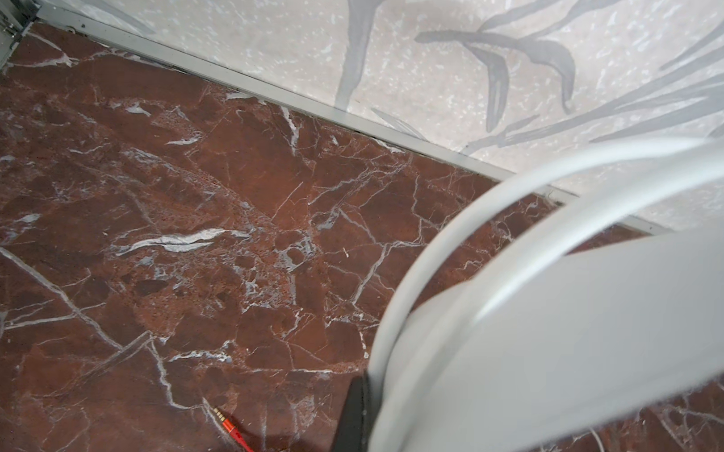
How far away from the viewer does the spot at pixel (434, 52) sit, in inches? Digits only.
13.1
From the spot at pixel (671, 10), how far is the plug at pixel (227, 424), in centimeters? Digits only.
53.1
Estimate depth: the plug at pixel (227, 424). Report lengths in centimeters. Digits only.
29.4
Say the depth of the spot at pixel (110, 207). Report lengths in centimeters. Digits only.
32.1
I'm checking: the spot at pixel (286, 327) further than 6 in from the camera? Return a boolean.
true
